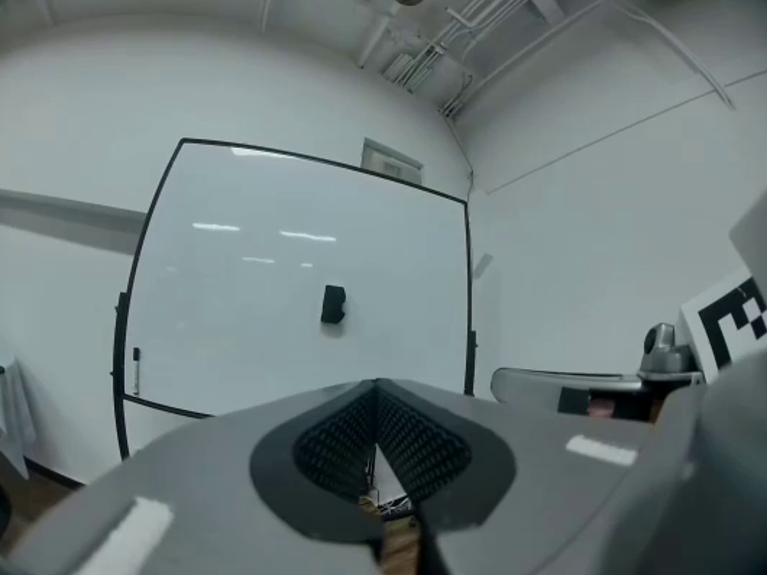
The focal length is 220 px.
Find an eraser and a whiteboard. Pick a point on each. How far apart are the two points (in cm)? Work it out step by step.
Eraser: at (333, 306), depth ≈ 62.2 cm
Whiteboard: at (252, 286), depth ≈ 57.7 cm
Difference across the image ≈ 23.9 cm
Depth difference = 62.2 - 57.7 = 4.5 cm
Straight-line distance = sqrt(difference across the image^2 + depth difference^2) = sqrt(23.9^2 + 4.5^2) = 24.3 cm
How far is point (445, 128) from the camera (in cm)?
177.3
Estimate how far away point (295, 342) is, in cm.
59.2
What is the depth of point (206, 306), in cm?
51.9
